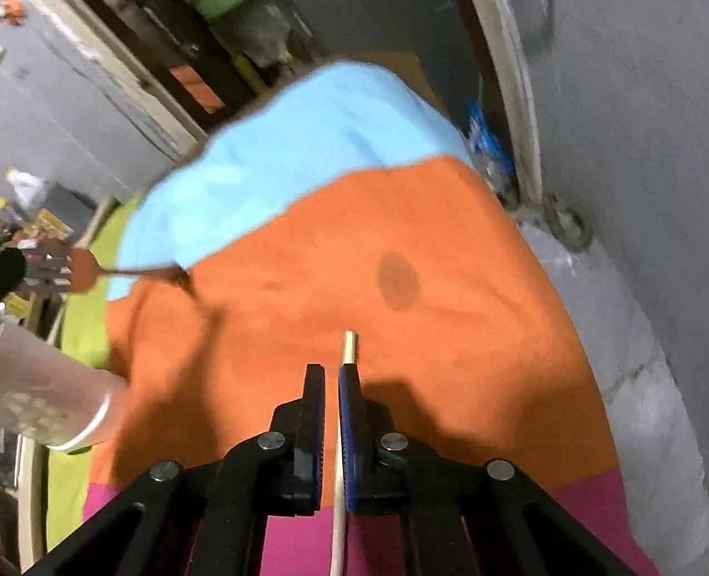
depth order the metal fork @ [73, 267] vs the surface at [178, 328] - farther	surface at [178, 328]
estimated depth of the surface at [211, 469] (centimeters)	7.1
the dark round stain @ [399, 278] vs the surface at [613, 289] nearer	dark round stain @ [399, 278]
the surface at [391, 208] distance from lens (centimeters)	18.9
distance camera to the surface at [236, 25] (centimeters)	128.2
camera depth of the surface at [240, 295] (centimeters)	21.9
